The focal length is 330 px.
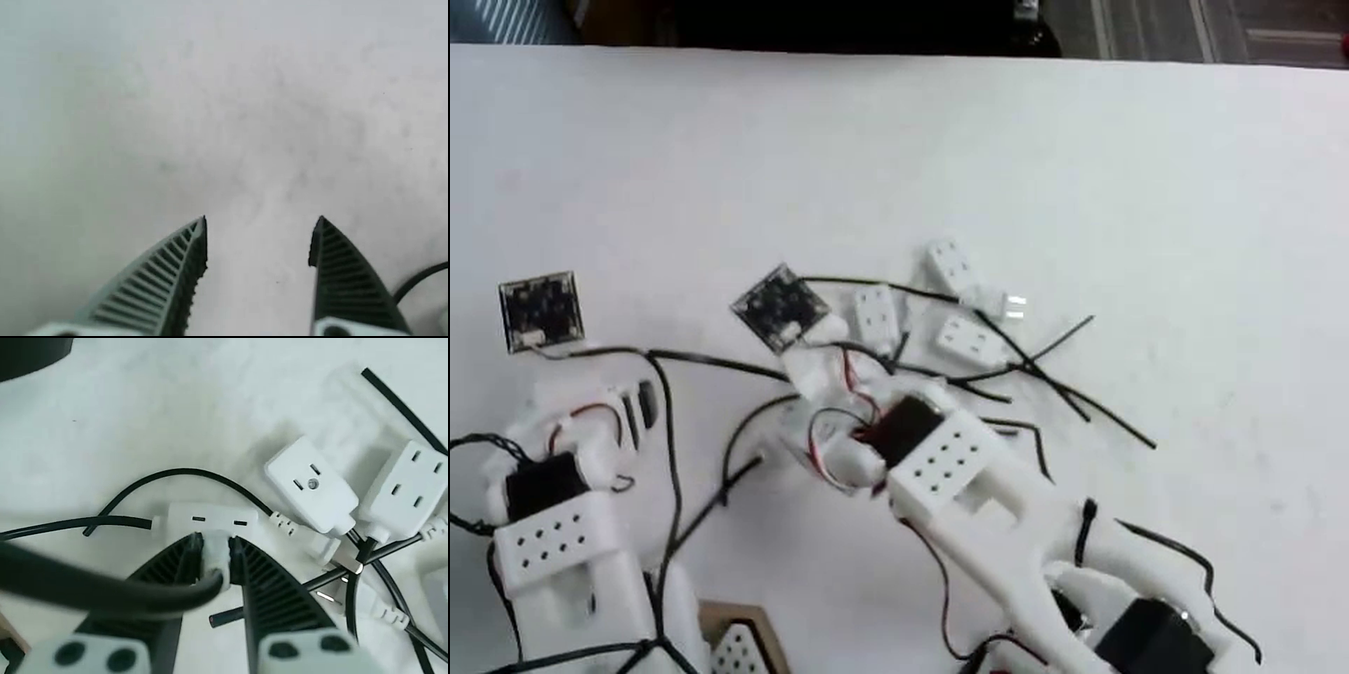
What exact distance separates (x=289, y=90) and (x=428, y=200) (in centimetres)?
9.4

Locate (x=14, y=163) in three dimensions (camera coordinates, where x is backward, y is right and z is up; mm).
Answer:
(-198, -125, 3)

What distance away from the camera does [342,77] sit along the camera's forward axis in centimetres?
18.9

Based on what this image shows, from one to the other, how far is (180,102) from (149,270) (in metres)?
0.120

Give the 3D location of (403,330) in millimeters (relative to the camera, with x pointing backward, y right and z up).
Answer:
(-76, 41, -38)

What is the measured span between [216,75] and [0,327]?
0.186 meters

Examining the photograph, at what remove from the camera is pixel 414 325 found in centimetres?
16.1

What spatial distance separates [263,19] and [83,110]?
0.402 feet

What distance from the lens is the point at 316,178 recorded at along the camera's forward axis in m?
0.179

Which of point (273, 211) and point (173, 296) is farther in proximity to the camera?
point (273, 211)

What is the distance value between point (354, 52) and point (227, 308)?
0.160 metres

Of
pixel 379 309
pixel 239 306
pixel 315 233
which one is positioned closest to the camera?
pixel 379 309

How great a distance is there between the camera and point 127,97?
19.9cm

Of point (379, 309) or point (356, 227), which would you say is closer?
point (379, 309)

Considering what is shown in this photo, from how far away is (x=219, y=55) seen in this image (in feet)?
0.652

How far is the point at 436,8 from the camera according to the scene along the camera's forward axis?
7.57 inches

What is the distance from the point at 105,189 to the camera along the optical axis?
18.9cm

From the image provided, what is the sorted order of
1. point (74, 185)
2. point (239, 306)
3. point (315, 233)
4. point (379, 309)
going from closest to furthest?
point (379, 309), point (315, 233), point (239, 306), point (74, 185)

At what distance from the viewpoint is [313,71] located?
0.191 meters

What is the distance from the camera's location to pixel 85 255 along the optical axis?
0.183m

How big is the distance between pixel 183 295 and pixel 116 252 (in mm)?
98

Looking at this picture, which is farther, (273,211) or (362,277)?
(273,211)

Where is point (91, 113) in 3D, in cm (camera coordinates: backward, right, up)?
(-19.9, -8.0, 3.3)
